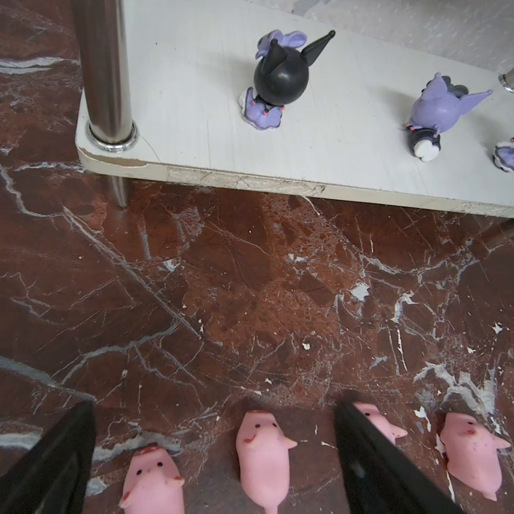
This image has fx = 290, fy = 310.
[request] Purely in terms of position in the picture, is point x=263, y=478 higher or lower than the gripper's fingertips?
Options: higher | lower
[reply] lower
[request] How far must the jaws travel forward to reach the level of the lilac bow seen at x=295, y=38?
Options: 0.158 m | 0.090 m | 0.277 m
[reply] 0.158 m
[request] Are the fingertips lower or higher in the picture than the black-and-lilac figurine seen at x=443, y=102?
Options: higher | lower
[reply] lower
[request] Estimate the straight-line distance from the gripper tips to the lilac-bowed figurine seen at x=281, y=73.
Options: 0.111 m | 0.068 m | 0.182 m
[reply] 0.182 m
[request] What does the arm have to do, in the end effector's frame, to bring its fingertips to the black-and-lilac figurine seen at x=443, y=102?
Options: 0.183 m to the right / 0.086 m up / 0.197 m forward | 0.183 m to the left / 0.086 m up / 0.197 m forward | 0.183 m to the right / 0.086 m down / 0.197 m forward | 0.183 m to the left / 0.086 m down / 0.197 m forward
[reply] 0.183 m to the right / 0.086 m up / 0.197 m forward
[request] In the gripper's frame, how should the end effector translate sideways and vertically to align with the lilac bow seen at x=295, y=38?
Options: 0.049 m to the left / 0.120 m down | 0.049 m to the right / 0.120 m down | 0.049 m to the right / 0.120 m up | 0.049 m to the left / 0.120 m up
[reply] 0.049 m to the right / 0.120 m up
